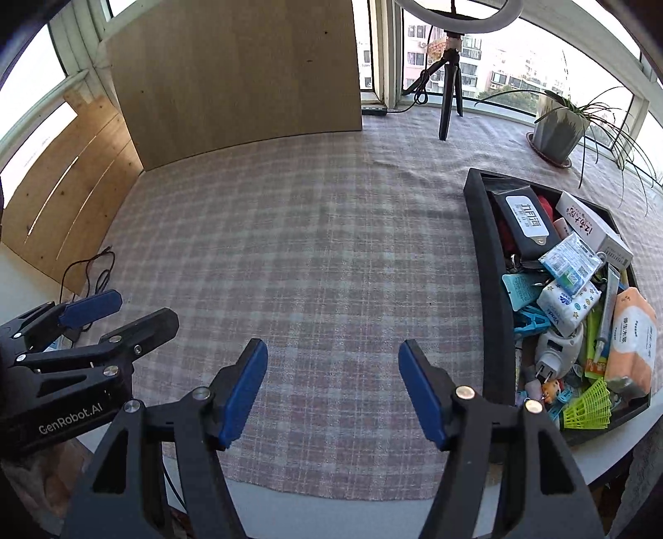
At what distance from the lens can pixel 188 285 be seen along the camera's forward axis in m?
0.270

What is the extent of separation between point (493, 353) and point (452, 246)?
0.124 meters

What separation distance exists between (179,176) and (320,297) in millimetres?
374

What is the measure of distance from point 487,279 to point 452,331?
6.3 centimetres

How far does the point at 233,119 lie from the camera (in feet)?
1.231

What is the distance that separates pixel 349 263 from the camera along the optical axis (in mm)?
262

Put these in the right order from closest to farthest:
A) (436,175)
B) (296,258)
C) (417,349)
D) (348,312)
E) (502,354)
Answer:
1. (417,349)
2. (502,354)
3. (348,312)
4. (296,258)
5. (436,175)

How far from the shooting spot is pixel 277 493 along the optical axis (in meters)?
0.159

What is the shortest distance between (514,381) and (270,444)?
20.9cm

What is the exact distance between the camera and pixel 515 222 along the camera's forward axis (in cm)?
21.2

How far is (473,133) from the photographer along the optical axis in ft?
1.223

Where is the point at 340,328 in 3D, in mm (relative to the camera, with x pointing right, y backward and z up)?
(8, -230, -47)

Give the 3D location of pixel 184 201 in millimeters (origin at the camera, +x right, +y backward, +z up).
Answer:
(-239, -350, 121)

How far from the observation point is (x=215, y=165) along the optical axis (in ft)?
1.268

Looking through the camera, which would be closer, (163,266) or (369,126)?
(163,266)

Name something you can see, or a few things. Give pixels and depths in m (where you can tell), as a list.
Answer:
- tissue pack [632,336]
- white plug [557,348]
- black wipes pack [526,222]: 0.207 m
- white box [593,228]
- wooden board [240,75]: 0.308 m
- black tray [485,265]: 0.225 m

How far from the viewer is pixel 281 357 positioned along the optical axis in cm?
22.2

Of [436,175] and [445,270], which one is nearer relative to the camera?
[445,270]
